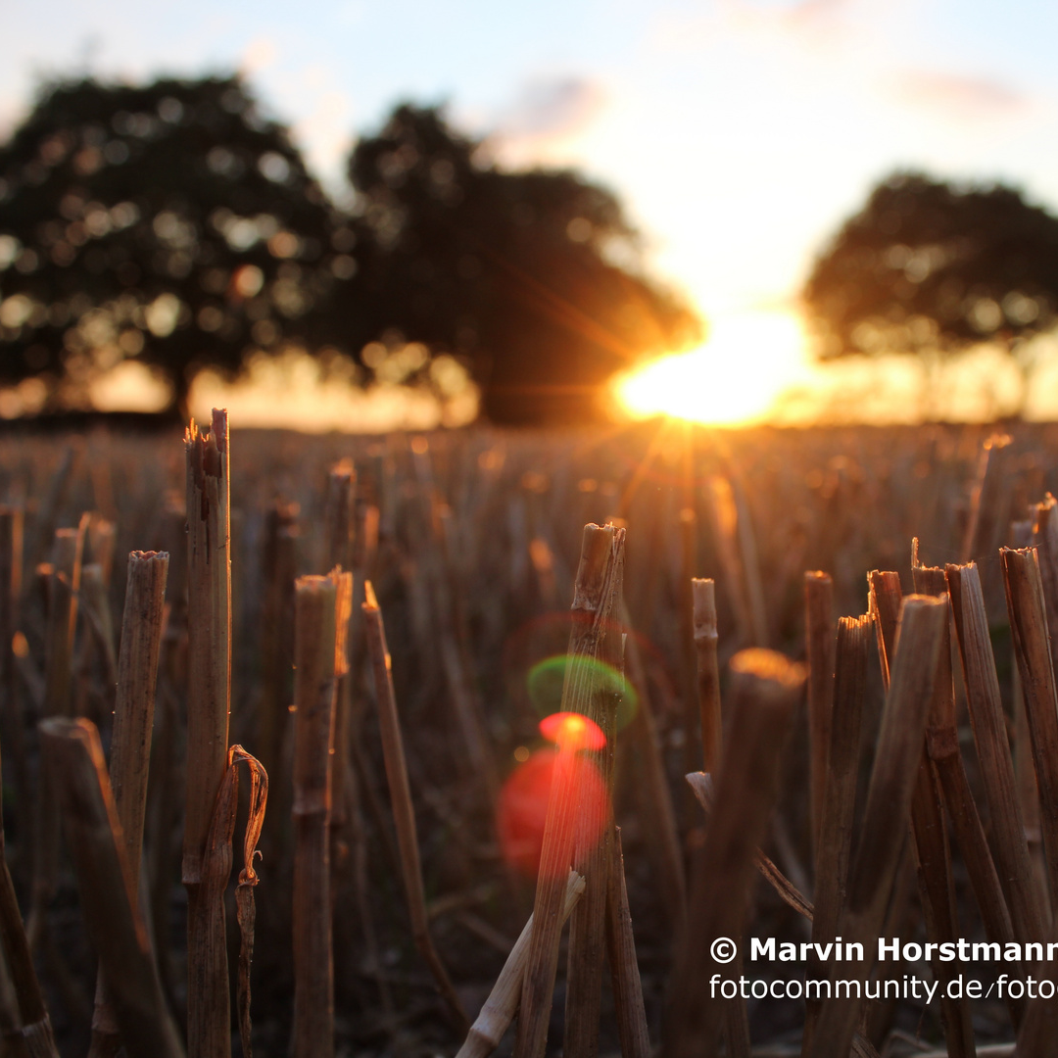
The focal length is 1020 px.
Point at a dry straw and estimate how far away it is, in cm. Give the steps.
Location: (403, 806)
Edge pixels: (364, 584), (460, 1034)
Span in pixels = sqrt((460 - 364)^2 + (1034 - 584)^2) = 460 px
Physical span: about 15.1 cm
Distance from the camera = focal length * physical span / span in pixels = 1020 * 15.1 / 460 = 33.5 cm
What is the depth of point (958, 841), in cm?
28.9
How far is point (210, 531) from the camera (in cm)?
26.1
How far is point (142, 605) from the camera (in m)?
0.260
